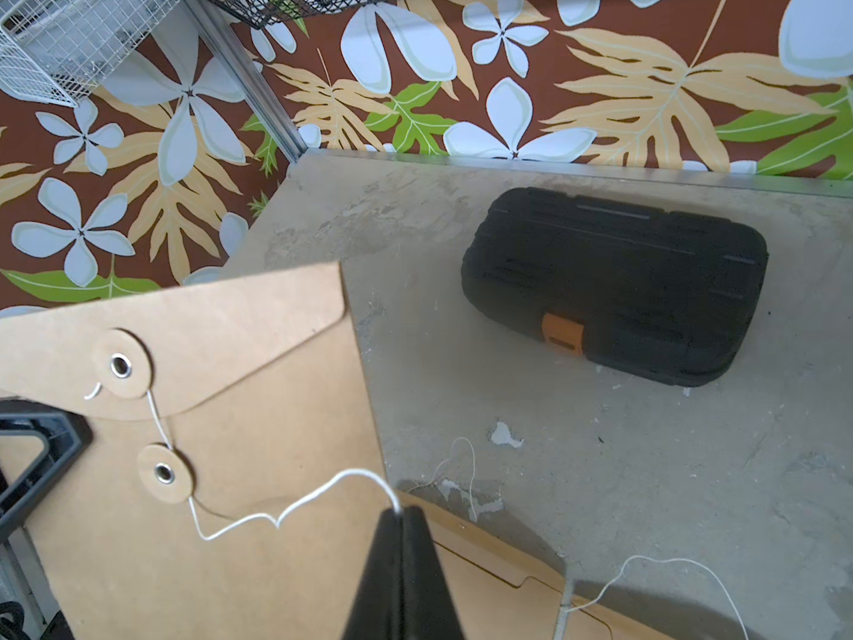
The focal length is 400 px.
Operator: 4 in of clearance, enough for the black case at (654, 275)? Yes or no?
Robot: no
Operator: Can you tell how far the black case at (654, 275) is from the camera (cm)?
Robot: roughly 35.5 cm
